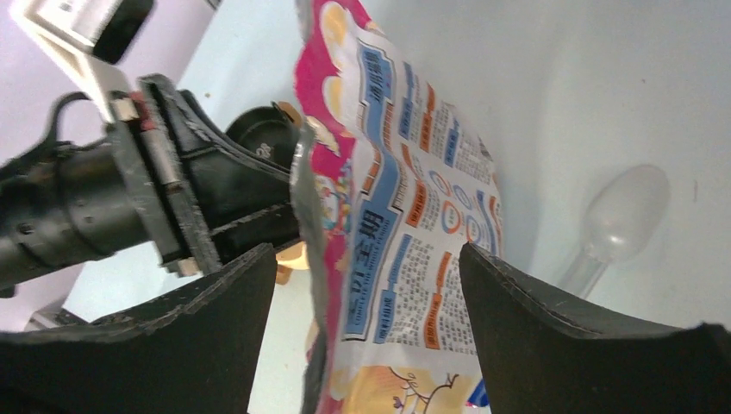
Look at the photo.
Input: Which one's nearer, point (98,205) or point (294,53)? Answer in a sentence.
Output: In this photo, of point (98,205) and point (294,53), the one closer to the camera is point (98,205).
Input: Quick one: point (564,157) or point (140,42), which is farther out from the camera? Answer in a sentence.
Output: For point (140,42) versus point (564,157), the deeper object is point (140,42).
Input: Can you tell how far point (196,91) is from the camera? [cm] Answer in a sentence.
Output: The z-distance from the camera to point (196,91) is 73 cm.
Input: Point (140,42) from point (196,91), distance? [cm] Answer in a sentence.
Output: In the real scene, point (140,42) and point (196,91) are separated by 15 cm, point to point.
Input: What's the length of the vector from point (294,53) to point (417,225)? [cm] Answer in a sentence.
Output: distance from point (294,53) to point (417,225) is roughly 54 cm
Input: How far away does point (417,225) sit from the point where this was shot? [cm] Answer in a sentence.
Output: Seen from the camera, point (417,225) lies at a depth of 25 cm.
